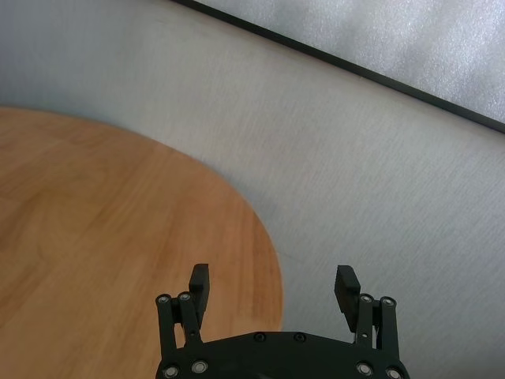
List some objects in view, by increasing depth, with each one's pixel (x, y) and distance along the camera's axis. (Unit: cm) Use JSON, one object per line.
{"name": "round wooden board", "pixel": [99, 221], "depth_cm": 36.2}
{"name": "white foam sheet", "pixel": [451, 50], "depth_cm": 40.7}

